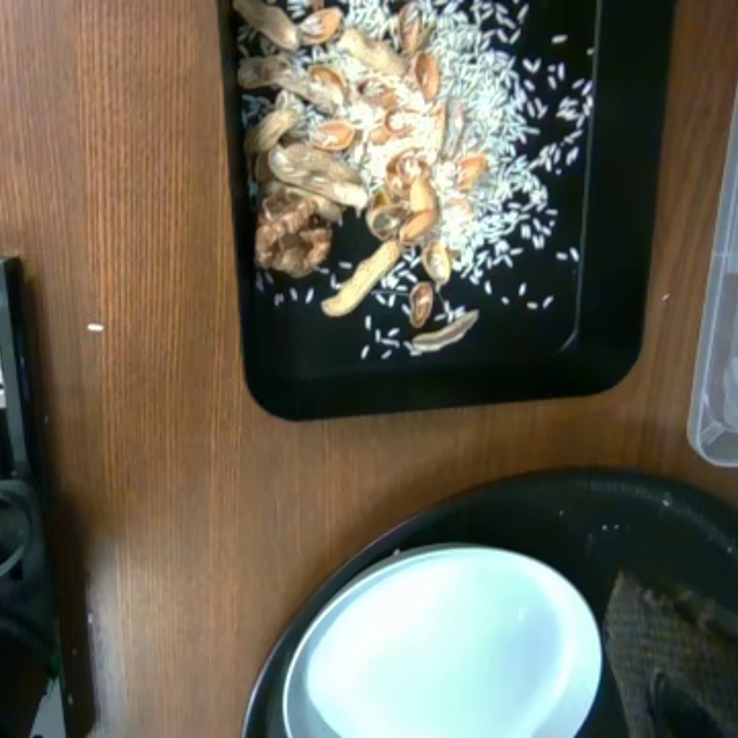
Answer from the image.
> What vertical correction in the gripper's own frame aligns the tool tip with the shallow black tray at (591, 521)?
Go 17.0 centimeters down.
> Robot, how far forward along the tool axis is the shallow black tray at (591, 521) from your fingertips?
The shallow black tray at (591, 521): 23.0 centimeters.
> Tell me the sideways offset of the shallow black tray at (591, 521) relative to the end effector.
From here, 17.1 centimeters right.
